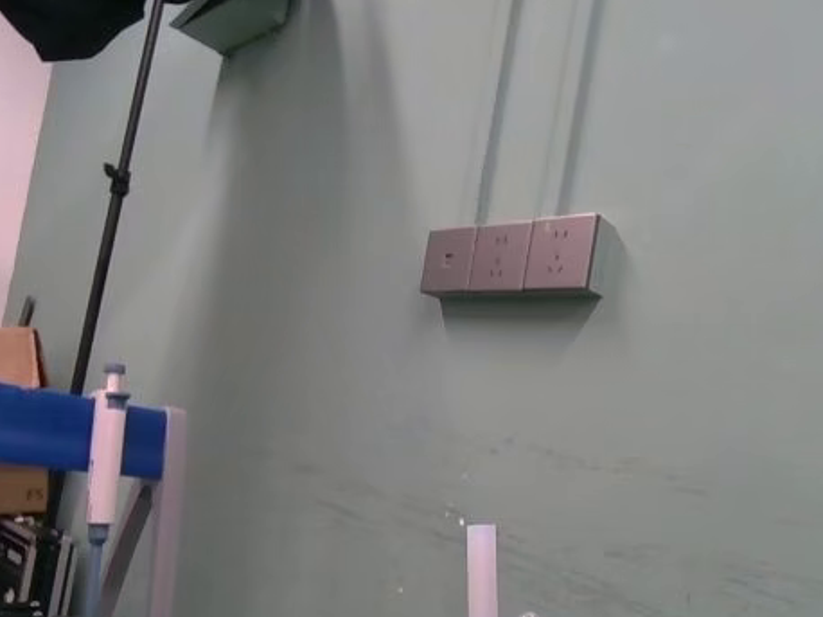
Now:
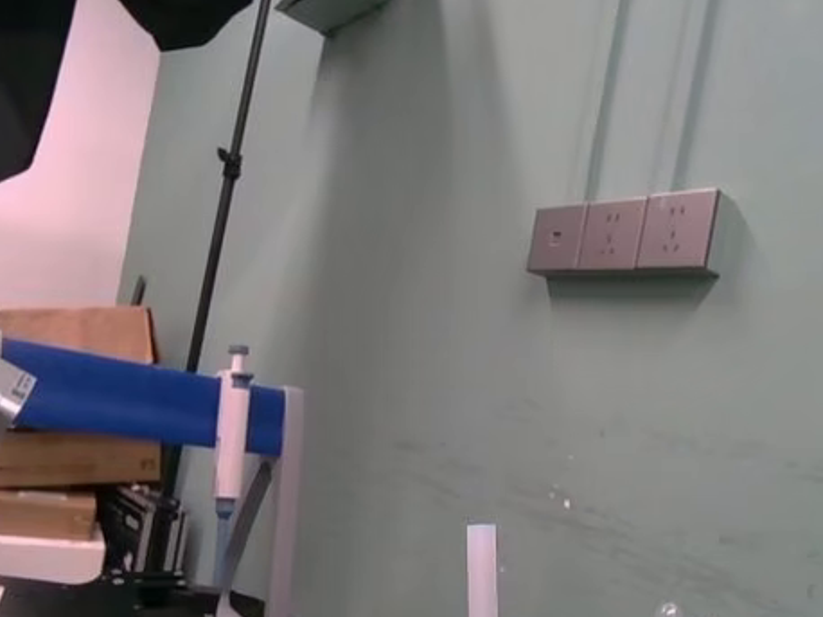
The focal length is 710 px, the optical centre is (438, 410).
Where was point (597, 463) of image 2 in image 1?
[490, 481]
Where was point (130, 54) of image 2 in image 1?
[17, 69]
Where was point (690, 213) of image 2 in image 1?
[573, 236]
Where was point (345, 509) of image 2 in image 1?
[242, 536]
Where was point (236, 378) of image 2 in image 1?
[111, 398]
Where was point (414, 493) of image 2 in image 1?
[311, 517]
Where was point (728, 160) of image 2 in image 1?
[607, 188]
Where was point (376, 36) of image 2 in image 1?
[273, 58]
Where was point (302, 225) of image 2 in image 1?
[199, 245]
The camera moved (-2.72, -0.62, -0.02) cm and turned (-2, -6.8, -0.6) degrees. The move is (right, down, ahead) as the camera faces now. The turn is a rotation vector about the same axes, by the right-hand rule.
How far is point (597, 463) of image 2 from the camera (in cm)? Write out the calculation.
Match in image 1: (490, 481)
Lens distortion: small
Without the rotation = (490, 481) rotated by (2, 6.8, 0.6) degrees = (575, 458)
Parallax in x = 575 - 597 = -22 px
Pixels from centre = 575 - 438 = 137 px
Depth = (focal length * move right - pixels from centre * move ahead) / parallax = (710 * (-2.72) - 137 * (-0.02)) / (-22) = (-1931.2 - (-2.74)) / (-22) = -1928.46 / (-22) = 87.7 cm
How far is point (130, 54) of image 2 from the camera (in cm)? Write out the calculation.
Match in image 1: (17, 69)
Lens distortion: small
Without the rotation = (17, 69) rotated by (2, 6.8, 0.6) degrees = (121, 56)
Parallax in x = 121 - 130 = -9 px, too small to triangulate
Estimated depth ~ 234.2 cm
